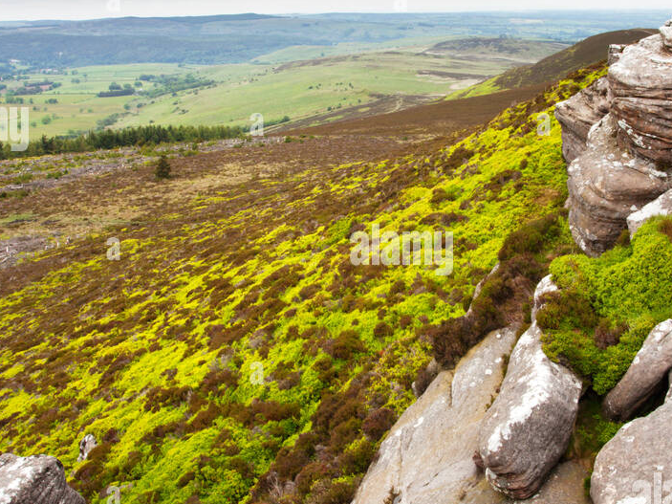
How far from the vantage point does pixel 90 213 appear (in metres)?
80.5

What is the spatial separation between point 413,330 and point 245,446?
7766 mm

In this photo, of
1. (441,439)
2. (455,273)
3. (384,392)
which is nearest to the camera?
(441,439)

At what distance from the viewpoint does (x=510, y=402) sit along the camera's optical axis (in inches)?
392

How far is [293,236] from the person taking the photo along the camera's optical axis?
4381 centimetres

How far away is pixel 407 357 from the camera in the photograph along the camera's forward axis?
18.2 metres

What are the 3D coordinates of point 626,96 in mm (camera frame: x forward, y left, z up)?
(15327, -9518, 5045)

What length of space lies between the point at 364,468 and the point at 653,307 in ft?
31.5

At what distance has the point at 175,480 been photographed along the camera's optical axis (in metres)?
18.2

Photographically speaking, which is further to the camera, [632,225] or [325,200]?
[325,200]

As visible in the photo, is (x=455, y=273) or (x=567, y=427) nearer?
(x=567, y=427)

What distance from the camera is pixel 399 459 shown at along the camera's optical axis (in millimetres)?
13551

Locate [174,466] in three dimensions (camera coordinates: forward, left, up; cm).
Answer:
(1887, 589, -811)

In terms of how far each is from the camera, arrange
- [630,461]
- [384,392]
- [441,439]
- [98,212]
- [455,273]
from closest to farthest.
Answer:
[630,461]
[441,439]
[384,392]
[455,273]
[98,212]

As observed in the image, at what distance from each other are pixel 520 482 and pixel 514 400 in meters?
1.66

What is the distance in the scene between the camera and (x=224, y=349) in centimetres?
2594

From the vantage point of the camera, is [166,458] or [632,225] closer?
[632,225]

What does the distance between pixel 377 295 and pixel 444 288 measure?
3612 mm

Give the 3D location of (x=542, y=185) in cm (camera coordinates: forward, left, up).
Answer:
(2522, -1109, 351)

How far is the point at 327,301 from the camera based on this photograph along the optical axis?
2595 centimetres

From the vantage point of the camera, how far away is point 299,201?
6175 cm

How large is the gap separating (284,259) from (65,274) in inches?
1247

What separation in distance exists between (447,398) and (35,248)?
68.9 meters
